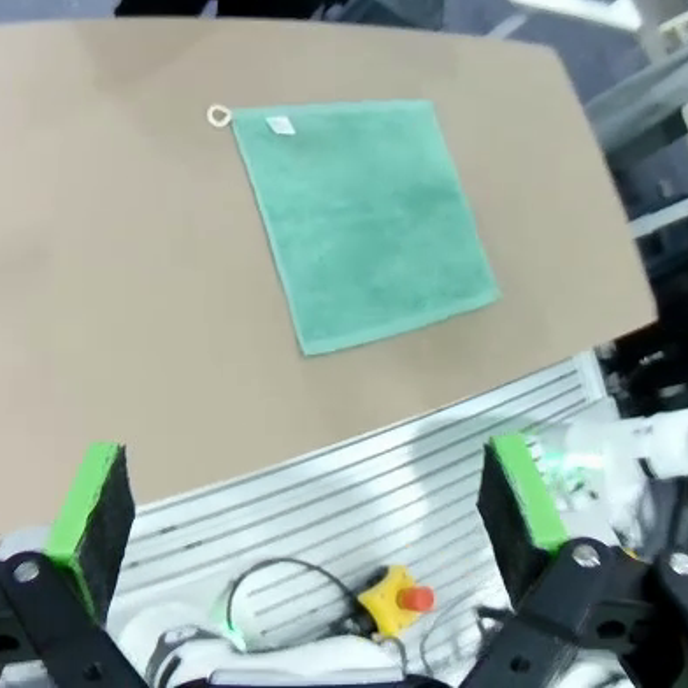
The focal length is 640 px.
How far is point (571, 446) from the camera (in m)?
1.06
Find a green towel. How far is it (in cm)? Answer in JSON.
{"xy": [379, 257], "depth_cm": 85.0}
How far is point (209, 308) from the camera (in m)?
0.73
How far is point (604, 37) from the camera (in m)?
3.19
